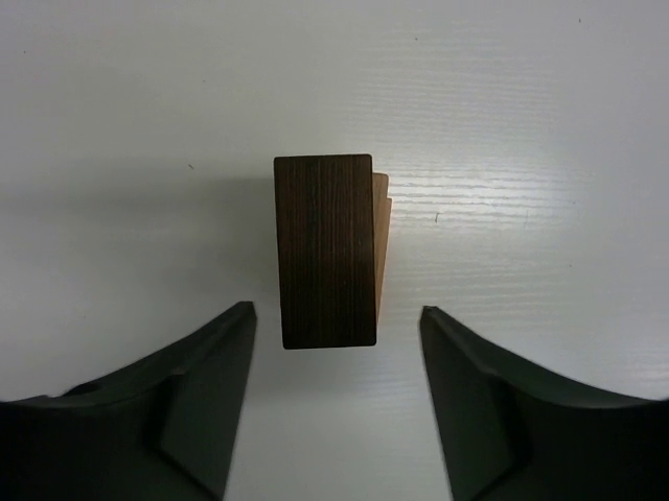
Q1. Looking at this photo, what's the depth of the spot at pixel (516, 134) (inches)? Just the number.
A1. 8.8

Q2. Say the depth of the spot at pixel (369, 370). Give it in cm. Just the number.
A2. 23.6

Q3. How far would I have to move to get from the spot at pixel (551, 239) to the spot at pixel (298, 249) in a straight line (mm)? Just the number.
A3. 169

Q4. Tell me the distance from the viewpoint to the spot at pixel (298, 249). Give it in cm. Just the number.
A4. 12.4

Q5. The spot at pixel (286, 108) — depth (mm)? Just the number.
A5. 218

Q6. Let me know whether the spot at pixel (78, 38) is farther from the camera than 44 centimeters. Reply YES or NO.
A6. NO

